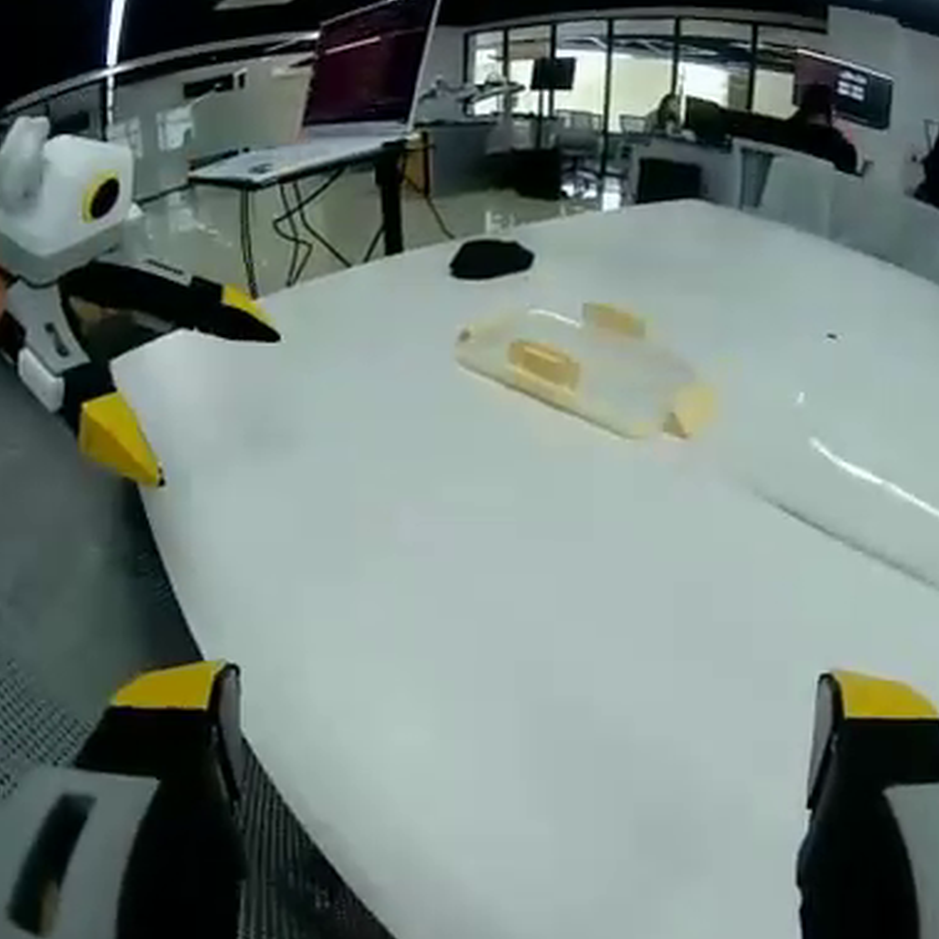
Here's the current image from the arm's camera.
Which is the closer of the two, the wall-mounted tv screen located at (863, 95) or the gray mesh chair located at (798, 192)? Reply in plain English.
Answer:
Comparing how far the wall-mounted tv screen located at (863, 95) and the gray mesh chair located at (798, 192) are from the camera, the nearer is the gray mesh chair.
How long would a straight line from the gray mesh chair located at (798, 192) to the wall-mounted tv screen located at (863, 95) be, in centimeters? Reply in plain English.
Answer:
The distance separating the gray mesh chair located at (798, 192) and the wall-mounted tv screen located at (863, 95) is roughly 215.4 cm.
